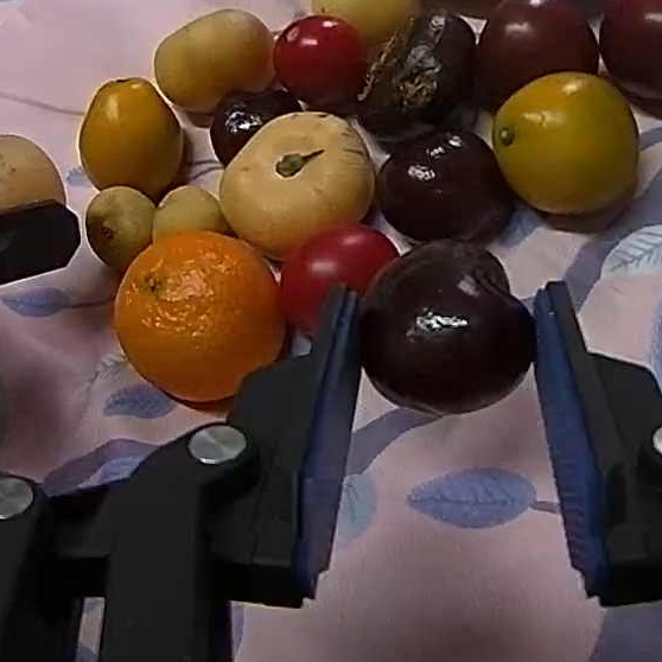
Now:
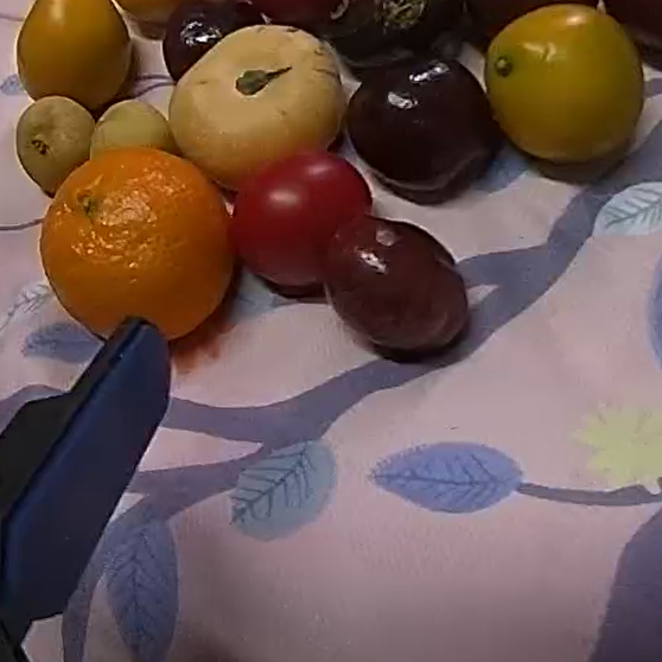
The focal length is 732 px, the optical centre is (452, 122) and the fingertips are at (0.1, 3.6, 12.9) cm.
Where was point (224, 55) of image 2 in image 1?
[264, 142]
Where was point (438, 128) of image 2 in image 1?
[456, 195]
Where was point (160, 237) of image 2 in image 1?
[218, 309]
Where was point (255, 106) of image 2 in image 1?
[294, 186]
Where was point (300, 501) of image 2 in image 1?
[346, 525]
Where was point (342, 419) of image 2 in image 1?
[382, 455]
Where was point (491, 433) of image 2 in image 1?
[510, 459]
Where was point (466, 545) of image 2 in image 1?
[488, 556]
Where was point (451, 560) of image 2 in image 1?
[475, 570]
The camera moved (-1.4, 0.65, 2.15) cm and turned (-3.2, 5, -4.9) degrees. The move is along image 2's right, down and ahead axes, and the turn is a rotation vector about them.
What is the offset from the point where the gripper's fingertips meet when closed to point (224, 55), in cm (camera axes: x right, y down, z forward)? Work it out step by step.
Same point in image 1: (264, 142)
Lens distortion: too large to triangulate
Estimated depth ≈ 18.7 cm
Right of the camera ≈ -6.1 cm
Down from the camera ≈ -1.8 cm
From the fingertips = (right, down, depth) - fingertips = (-6.1, -1.8, 18.7) - (0.1, 3.6, 12.9) = (-6.2, -5.4, 5.8) cm
Is that point where the fingertips would close? no
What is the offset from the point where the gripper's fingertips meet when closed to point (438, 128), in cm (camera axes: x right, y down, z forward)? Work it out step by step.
Same point in image 1: (456, 195)
Lens distortion: small
Without the rotation = (456, 195) rotated by (3.2, -5, 4.9) degrees = (388, 151)
Shift in x = 388 - 438 = -50 px
Pixels from centre = 388 - 452 = -64 px
Depth = (focal length · move right - pixels from centre · move ahead) / shift = (732 · (-1.4) - (-64) · 2.15) / (-50) = (-1024.8 - (-137.6)) / (-50) = -887.2 / (-50) = 17.7 cm
Right of the camera = (x - centre x) · depth / focal length = (438 - 452) · 17.7 / 732 = -0.3 cm
Down from the camera = (y - centre y) · depth / focal length = (128 - 122) · 17.7 / 732 = 0.1 cm
From the fingertips = (right, down, depth) - fingertips = (-0.3, 0.1, 17.7) - (0.1, 3.6, 12.9) = (-0.4, -3.5, 4.8) cm
Is that point where the fingertips would close? no
